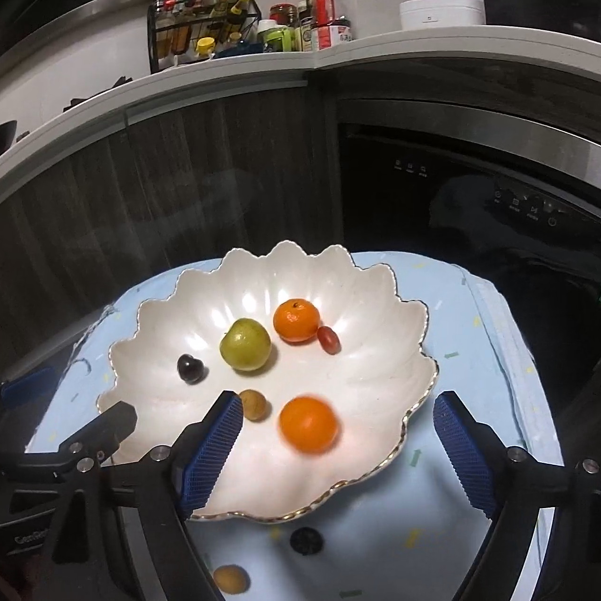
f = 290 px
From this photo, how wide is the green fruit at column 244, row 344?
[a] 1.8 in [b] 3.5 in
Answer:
a
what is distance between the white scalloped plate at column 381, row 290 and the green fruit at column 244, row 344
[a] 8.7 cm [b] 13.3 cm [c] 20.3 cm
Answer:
b
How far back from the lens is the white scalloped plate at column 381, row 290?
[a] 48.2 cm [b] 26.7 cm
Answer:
b
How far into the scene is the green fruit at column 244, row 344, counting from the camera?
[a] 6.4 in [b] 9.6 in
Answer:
b
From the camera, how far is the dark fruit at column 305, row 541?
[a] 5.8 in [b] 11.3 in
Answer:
a
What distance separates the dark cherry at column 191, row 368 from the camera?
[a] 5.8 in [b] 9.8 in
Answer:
b
